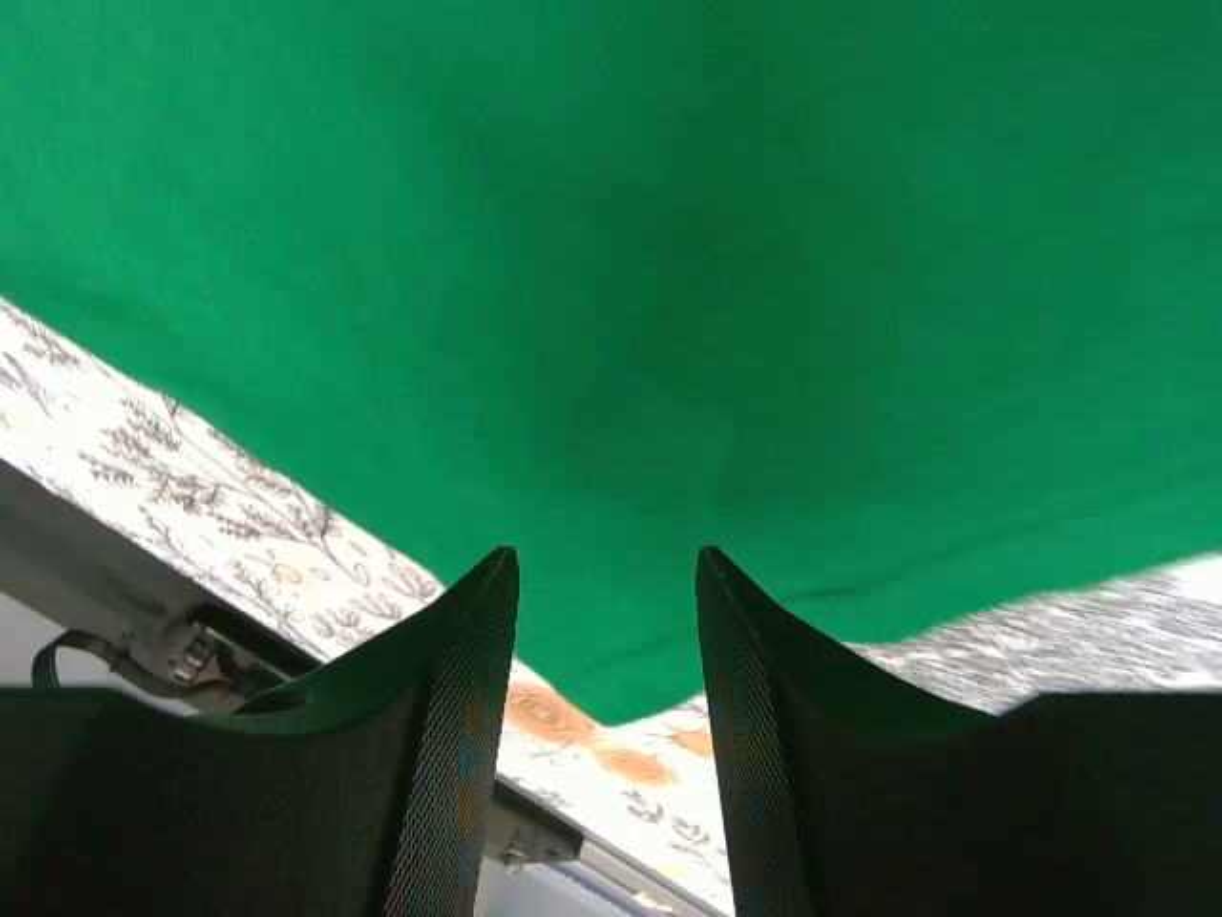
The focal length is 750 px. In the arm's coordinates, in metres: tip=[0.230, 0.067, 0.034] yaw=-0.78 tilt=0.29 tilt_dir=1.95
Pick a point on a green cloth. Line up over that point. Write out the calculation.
Green cloth: at (833, 291)
Going straight down, the gripper lands at: (630, 491)
Error right in the image: about 0.033 m
Error up in the image: about 0.055 m
Image right, in the arm's axes = (cos(yaw), sin(yaw)) = (cos(-0.78), sin(-0.78)) = (0.711, -0.703)
Image up, in the arm's axes = (-sin(yaw), cos(yaw)) = (0.703, 0.711)
Move = error right * image right + error up * image up = 0.033 * (0.711, -0.703) + 0.055 * (0.703, 0.711) = (0.062, 0.016) m
Target = tip + move = (0.230, 0.067) + (0.062, 0.016) = (0.292, 0.083) m
Length of the move = sqrt(0.062^2 + 0.016^2) = 0.064 m
Lined up before moving (within 0.02 m)? 0.064 >= 0.02, so no
